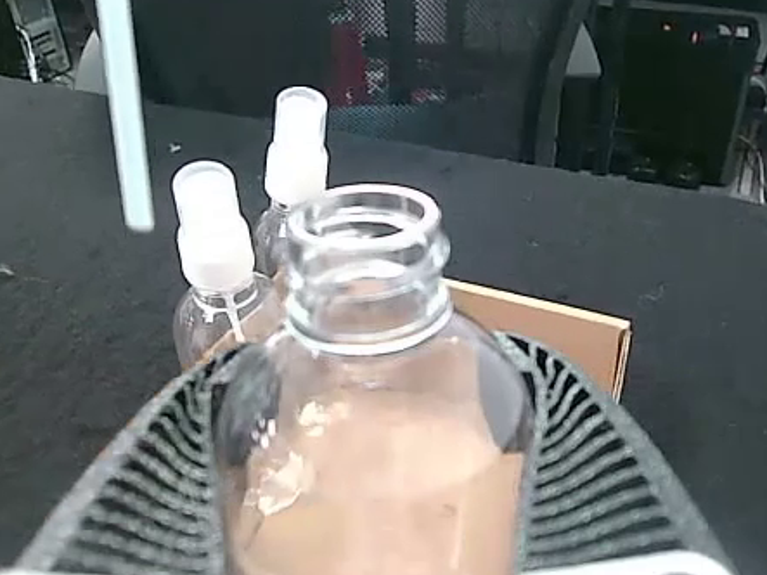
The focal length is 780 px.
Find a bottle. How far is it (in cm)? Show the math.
Pixel: (374, 425)
Endpoints: (220, 413), (530, 413)
Apparent span = 530 − 220 = 310 px
True span ≈ 4.2 cm
Depth = focal length × true span ÷ apparent span = 780 × 4.2 ÷ 310 = 10.6 cm
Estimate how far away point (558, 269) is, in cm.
39.1
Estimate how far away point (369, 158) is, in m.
0.47
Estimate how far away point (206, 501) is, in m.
0.09
